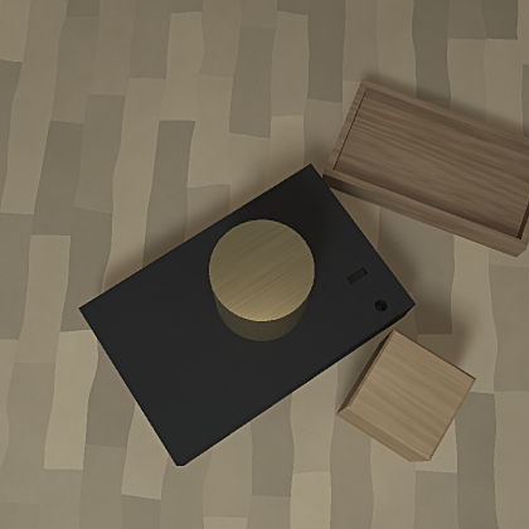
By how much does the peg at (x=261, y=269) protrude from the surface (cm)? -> ~5.1 cm.
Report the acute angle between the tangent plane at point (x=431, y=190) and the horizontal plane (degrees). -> ~0 deg.
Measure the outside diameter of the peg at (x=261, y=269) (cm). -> ~5.1 cm.
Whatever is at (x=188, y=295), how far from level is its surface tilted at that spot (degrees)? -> ~0 deg.
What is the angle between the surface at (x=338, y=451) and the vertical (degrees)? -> ~90 deg.
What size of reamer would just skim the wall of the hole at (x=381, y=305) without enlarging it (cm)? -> ~0.7 cm.
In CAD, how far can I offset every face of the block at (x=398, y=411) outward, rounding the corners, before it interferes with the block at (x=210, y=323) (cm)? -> ~0.5 cm.
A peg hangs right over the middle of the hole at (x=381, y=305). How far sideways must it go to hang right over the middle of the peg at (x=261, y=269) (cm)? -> ~6.7 cm.
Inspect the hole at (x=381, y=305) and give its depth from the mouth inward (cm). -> ~1.4 cm.
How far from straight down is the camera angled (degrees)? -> ~17 deg.
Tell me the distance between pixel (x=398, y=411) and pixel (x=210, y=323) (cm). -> ~11.1 cm.
